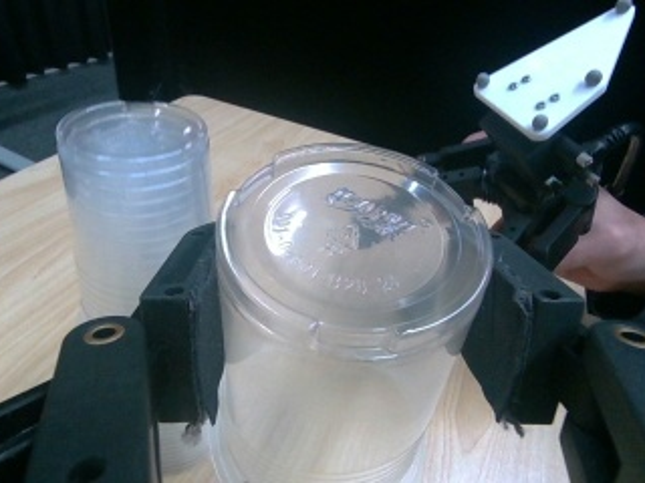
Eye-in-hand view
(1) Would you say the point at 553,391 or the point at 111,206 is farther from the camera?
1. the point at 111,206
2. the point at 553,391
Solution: 1.
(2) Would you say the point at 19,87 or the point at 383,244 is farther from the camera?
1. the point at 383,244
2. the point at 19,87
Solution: 2.
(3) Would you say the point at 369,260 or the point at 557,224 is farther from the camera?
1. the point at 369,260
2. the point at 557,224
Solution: 2.
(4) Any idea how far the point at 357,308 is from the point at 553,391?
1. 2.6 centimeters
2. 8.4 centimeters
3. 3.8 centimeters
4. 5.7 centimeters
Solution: 3.
